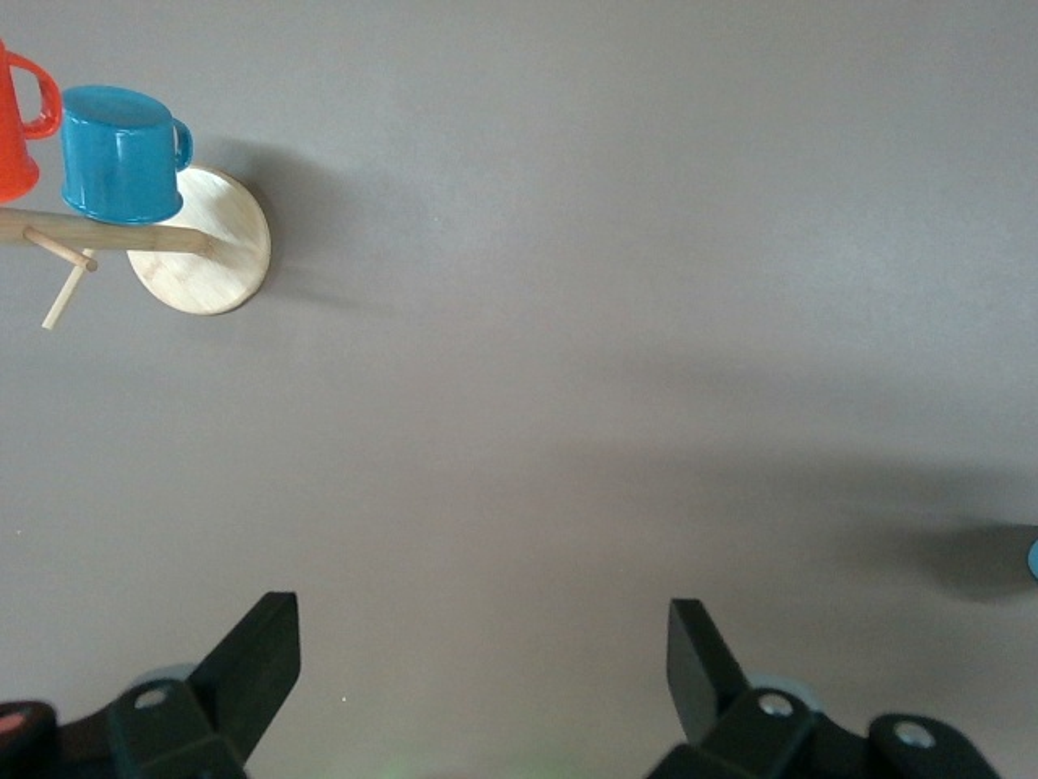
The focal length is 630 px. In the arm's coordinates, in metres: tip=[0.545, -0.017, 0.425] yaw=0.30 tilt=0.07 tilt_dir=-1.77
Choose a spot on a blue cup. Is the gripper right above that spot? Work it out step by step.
Blue cup: at (124, 145)
Going straight down, the gripper lands at: (529, 392)
Error right in the image ≈ -0.258 m
Error up in the image ≈ 0.193 m
Image right, in the arm's axes = (cos(yaw), sin(yaw)) = (cos(0.30), sin(0.30)) = (0.955, 0.296)
Image up, in the arm's axes = (-sin(yaw), cos(yaw)) = (-0.296, 0.955)
Move = error right × image right + error up × image up = -0.258 × (0.955, 0.296) + 0.193 × (-0.296, 0.955) = (-0.304, 0.108) m
Target = tip + move = (0.545, -0.017) + (-0.304, 0.108) = (0.241, 0.091) m
Distance to move = √((-0.304)² + 0.108²) = 0.323 m
Lined up (within 0.02 m)? 0.323 ≥ 0.02, so no
